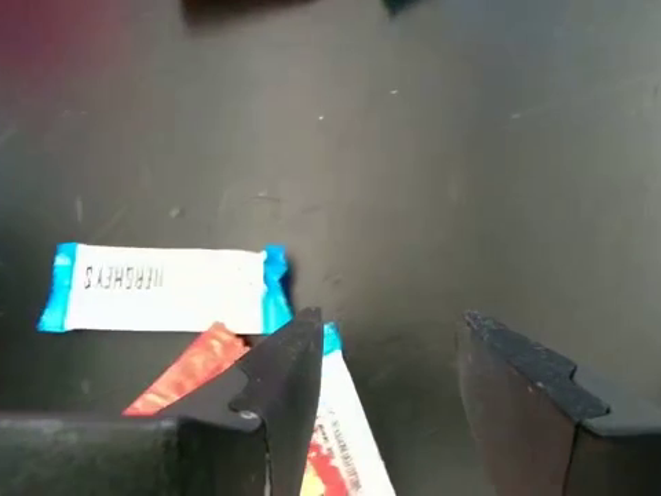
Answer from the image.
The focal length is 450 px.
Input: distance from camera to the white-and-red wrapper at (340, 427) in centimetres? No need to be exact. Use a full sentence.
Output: The camera sees the white-and-red wrapper at (340, 427) at a depth of 15 cm.
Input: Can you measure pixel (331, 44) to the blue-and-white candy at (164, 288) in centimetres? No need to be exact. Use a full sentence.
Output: The vector from pixel (331, 44) to the blue-and-white candy at (164, 288) has a length of 12 cm.
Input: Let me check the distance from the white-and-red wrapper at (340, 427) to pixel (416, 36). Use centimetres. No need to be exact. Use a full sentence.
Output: The distance from the white-and-red wrapper at (340, 427) to pixel (416, 36) is 16 cm.
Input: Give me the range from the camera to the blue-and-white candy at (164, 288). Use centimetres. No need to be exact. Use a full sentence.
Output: From where the picture was taken, the blue-and-white candy at (164, 288) is about 17 cm away.
